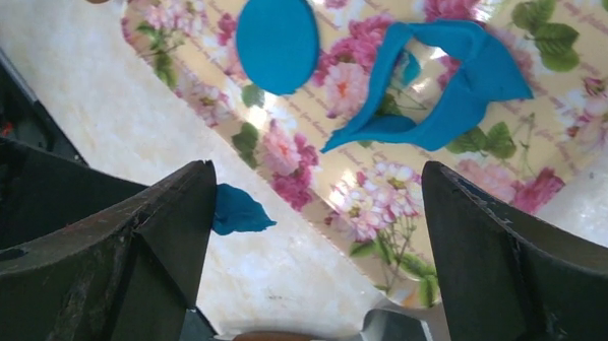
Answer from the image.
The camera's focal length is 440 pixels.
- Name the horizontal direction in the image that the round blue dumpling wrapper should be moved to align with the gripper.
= right
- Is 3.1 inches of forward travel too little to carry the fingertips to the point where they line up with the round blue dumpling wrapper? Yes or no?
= yes
